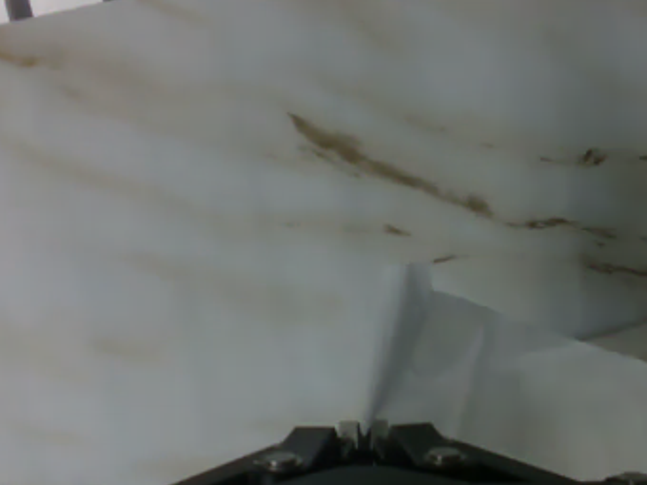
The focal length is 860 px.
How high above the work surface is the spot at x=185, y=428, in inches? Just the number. 0.0
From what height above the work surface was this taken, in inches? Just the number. 14.2
